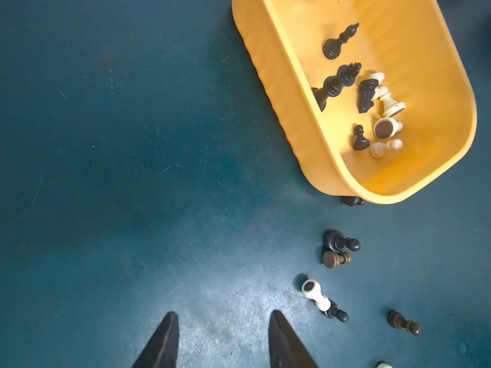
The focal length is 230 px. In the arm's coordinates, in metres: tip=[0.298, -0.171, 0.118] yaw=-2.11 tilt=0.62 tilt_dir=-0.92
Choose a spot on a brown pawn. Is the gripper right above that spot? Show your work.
Brown pawn: pixel (397, 321)
Going straight down, the gripper lands at: (191, 275)
Offset right in the image ≈ 0.213 m
Offset up in the image ≈ -0.053 m
Image right, in the arm's axes = (cos(yaw), sin(yaw)) = (cos(-2.11), sin(-2.11)) = (-0.513, -0.858)
Image up, in the arm's axes = (-sin(yaw), cos(yaw)) = (0.858, -0.513)
Move = offset right × image right + offset up × image up = 0.213 × (-0.513, -0.858) + (-0.053) × (0.858, -0.513) = (-0.155, -0.156) m
Goal = tip + move = (0.298, -0.171) + (-0.155, -0.156) = (0.143, -0.327) m
Distance to move = √((-0.155)² + (-0.156)²) = 0.220 m
Lined up (within 0.02 m)? 0.220 ≥ 0.02, so no
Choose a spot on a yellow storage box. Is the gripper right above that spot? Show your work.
Yellow storage box: pixel (402, 44)
Going straight down, the gripper lands at: (191, 275)
Offset right in the image ≈ 0.206 m
Offset up in the image ≈ 0.209 m
Image right, in the arm's axes = (cos(yaw), sin(yaw)) = (cos(-2.11), sin(-2.11)) = (-0.513, -0.858)
Image up, in the arm's axes = (-sin(yaw), cos(yaw)) = (0.858, -0.513)
Move = offset right × image right + offset up × image up = 0.206 × (-0.513, -0.858) + 0.209 × (0.858, -0.513) = (0.074, -0.284) m
Goal = tip + move = (0.298, -0.171) + (0.074, -0.284) = (0.372, -0.455) m
Distance to move = √(0.074² + (-0.284)²) = 0.293 m
Lined up (within 0.02 m)? 0.293 ≥ 0.02, so no
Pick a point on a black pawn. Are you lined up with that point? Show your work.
Black pawn: pixel (331, 49)
Going straight down, the gripper lands at: (191, 275)
Offset right in the image ≈ 0.141 m
Offset up in the image ≈ 0.209 m
Image right, in the arm's axes = (cos(yaw), sin(yaw)) = (cos(-2.11), sin(-2.11)) = (-0.513, -0.858)
Image up, in the arm's axes = (-sin(yaw), cos(yaw)) = (0.858, -0.513)
Move = offset right × image right + offset up × image up = 0.141 × (-0.513, -0.858) + 0.209 × (0.858, -0.513) = (0.107, -0.228) m
Goal = tip + move = (0.298, -0.171) + (0.107, -0.228) = (0.405, -0.399) m
Distance to move = √(0.107² + (-0.228)²) = 0.252 m
Lined up (within 0.02 m)? 0.252 ≥ 0.02, so no
